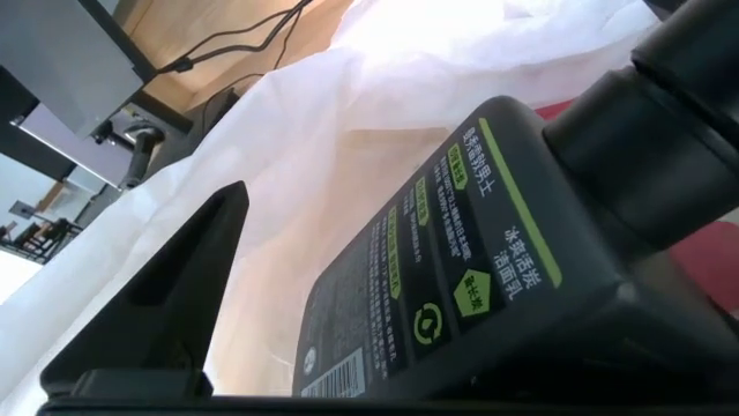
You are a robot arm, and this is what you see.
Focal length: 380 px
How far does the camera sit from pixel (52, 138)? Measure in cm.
88.4 cm
